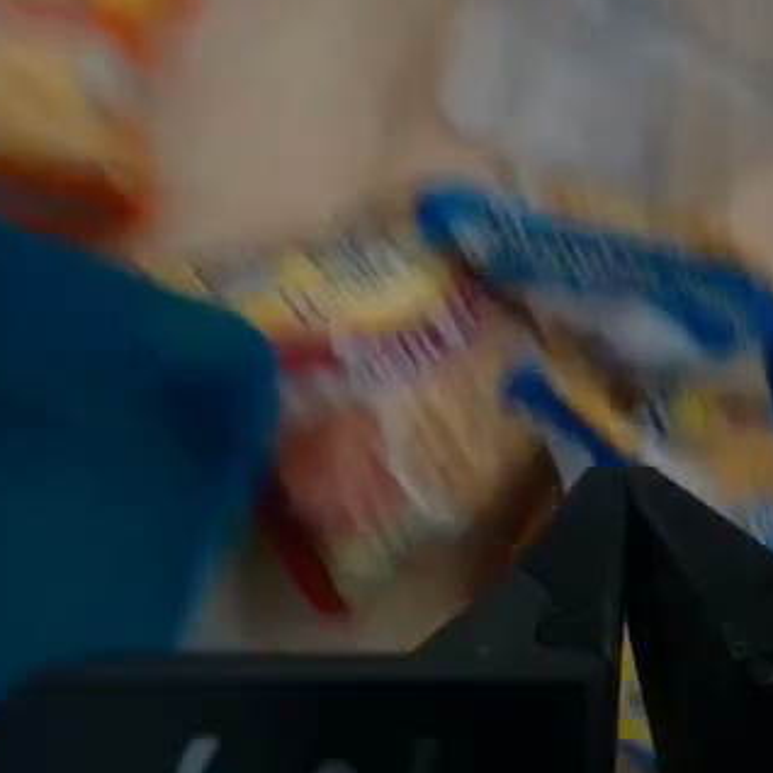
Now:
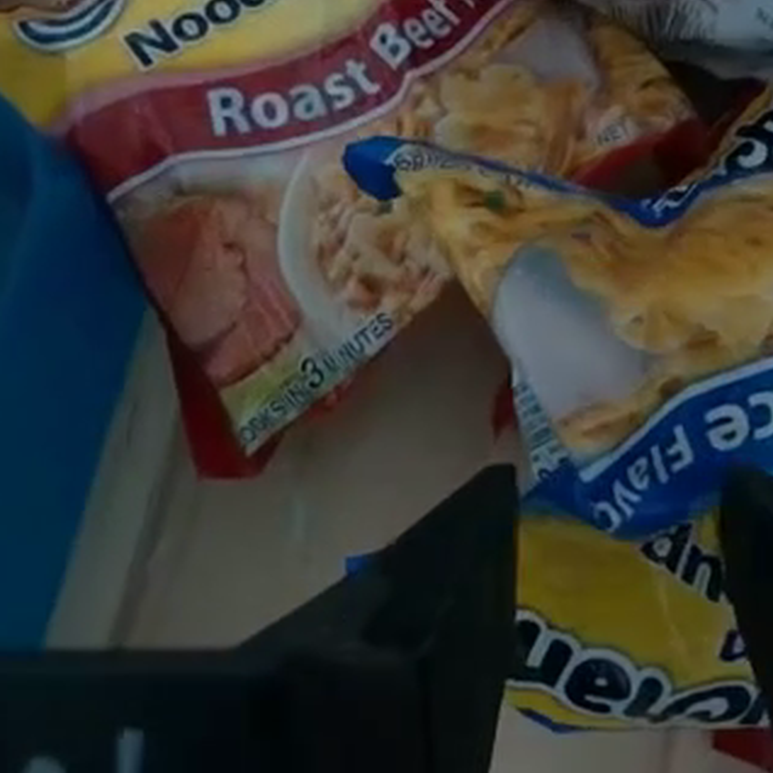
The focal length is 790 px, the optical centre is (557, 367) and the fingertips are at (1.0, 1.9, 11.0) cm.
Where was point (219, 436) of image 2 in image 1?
[326, 590]
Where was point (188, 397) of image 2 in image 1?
[302, 563]
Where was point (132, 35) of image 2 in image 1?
[291, 298]
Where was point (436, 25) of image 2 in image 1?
[468, 320]
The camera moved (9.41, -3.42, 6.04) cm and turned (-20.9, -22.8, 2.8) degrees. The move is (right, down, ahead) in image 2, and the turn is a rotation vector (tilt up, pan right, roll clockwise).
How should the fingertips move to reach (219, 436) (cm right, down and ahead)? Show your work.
Match in image 1: (326, 590)
Lens distortion: small
Corrected for the turn = (326, 590) rotated by (20.9, 22.8, -2.8) degrees = (656, 293)
Shift in x = 656 - 219 = 437 px
Pixels from centre = 656 - 557 = 99 px
Depth = (focal length * move right - pixels from centre * move ahead) / shift = (790 * 9.41 - 99 * 6.04) / 437 = (7433.9 - 597.96) / 437 = 6835.94 / 437 = 15.6 cm
Right of the camera = (x - centre x) * depth / focal length = (219 - 557) * 15.6 / 790 = -6.7 cm
Down from the camera = (y - centre y) * depth / focal length = (436 - 367) * 15.6 / 790 = 1.4 cm
Offset = (right, down, depth) - fingertips = (-6.7, 1.4, 15.6) - (1.0, 1.9, 11.0) = (-7.7, -0.5, 4.6) cm
Would the fingertips close on that exact spot? no
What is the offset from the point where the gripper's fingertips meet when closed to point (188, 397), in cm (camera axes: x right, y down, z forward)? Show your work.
Match in image 1: (302, 563)
Lens distortion: small
Corrected for the turn = (302, 563) rotated by (20.9, 22.8, -2.8) degrees = (632, 269)
Shift in x = 632 - 188 = 444 px
Pixels from centre = 632 - 557 = 75 px
Depth = (focal length * move right - pixels from centre * move ahead) / shift = (790 * 9.41 - 75 * 6.04) / 444 = (7433.9 - 453) / 444 = 6980.9 / 444 = 15.7 cm
Right of the camera = (x - centre x) * depth / focal length = (188 - 557) * 15.7 / 790 = -7.3 cm
Down from the camera = (y - centre y) * depth / focal length = (397 - 367) * 15.7 / 790 = 0.6 cm
Offset = (right, down, depth) - fingertips = (-7.3, 0.6, 15.7) - (1.0, 1.9, 11.0) = (-8.3, -1.3, 4.7) cm
Would the fingertips close on that exact spot? no
